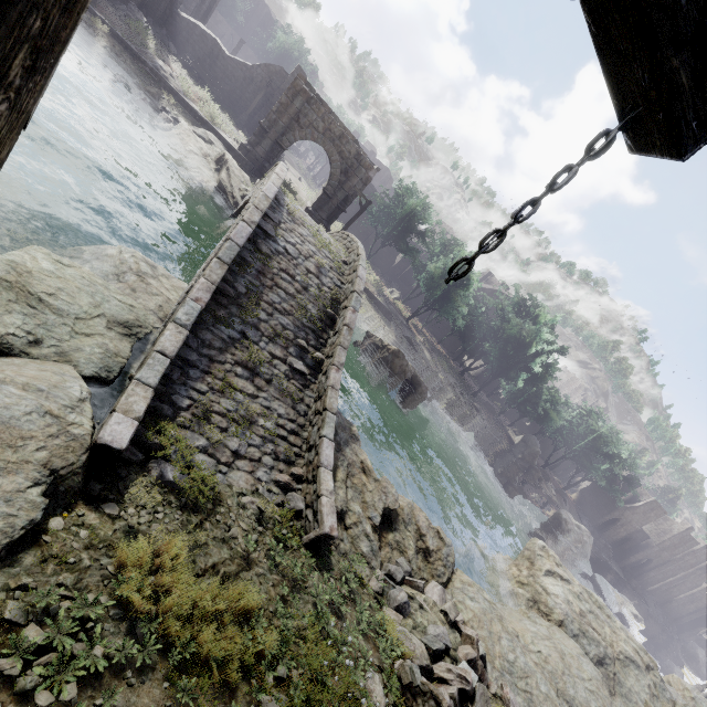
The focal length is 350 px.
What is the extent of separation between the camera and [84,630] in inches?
121

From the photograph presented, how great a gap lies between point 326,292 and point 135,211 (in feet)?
26.8

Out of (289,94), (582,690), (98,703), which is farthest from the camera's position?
(289,94)

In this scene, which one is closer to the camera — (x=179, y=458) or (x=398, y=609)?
(x=179, y=458)

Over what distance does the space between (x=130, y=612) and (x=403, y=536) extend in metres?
6.94

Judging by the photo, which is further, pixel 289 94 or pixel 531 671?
pixel 289 94

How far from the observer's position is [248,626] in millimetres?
4246

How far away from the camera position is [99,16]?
18.8 metres

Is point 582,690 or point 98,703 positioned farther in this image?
point 582,690

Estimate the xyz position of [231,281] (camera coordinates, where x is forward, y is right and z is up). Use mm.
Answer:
(8570, -2959, 1754)

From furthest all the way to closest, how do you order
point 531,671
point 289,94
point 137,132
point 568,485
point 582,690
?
point 568,485 → point 289,94 → point 137,132 → point 582,690 → point 531,671

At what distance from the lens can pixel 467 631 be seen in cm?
763

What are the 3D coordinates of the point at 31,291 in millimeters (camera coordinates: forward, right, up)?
(5312, -4839, 938)

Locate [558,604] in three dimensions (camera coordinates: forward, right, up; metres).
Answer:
(13.20, 7.65, -9.39)

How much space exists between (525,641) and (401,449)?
360 inches

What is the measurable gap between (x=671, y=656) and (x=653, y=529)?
56.4 feet

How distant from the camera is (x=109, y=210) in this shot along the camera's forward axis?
463 inches

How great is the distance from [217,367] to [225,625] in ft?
15.1

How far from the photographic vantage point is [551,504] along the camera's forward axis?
47938mm

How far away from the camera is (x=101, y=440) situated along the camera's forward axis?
429 cm

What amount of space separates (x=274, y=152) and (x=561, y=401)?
4508 cm

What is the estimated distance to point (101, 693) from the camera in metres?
2.81

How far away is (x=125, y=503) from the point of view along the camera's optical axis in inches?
177
